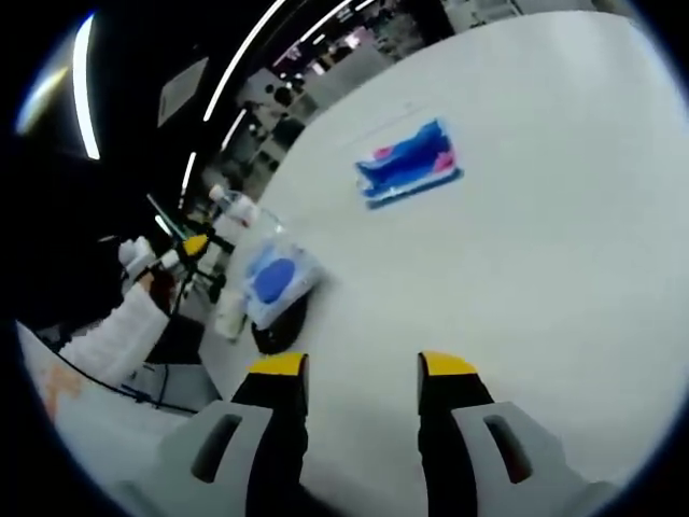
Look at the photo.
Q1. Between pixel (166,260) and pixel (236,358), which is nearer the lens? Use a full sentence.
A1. In the depth comparison of pixel (236,358) and pixel (166,260), the closer one is pixel (166,260).

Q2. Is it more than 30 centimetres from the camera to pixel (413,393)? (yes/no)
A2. No

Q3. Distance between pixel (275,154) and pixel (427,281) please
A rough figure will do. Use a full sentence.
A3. As the crow flies, pixel (275,154) to pixel (427,281) is 450 centimetres.

